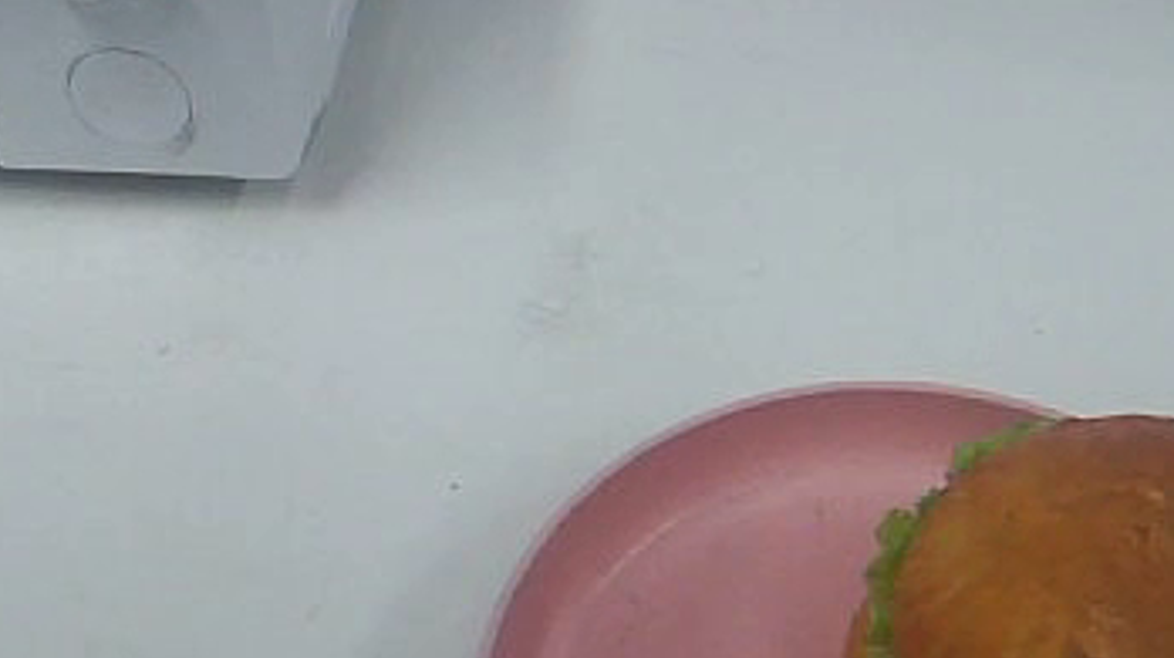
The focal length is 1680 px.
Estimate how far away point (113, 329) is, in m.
0.496
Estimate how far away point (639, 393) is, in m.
0.481
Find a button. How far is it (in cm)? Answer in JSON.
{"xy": [126, 92], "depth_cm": 49.8}
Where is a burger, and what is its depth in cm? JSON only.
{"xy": [1125, 598], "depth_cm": 31.2}
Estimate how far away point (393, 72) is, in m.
0.582
